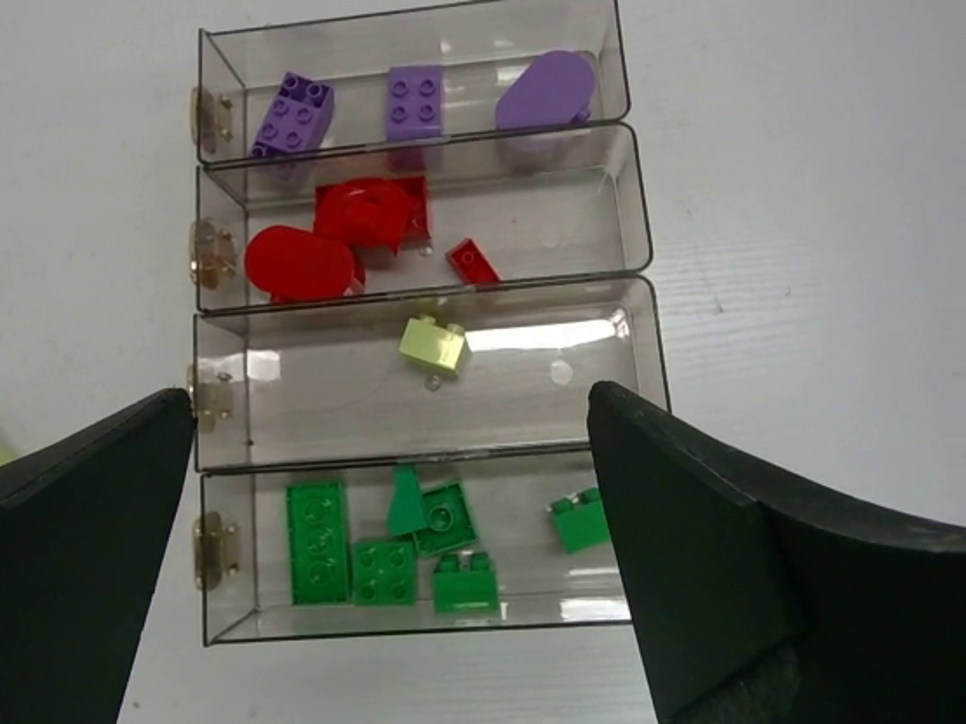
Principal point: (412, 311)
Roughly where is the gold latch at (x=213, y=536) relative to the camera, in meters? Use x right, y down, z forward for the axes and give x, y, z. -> (-0.098, 0.111, 0.337)
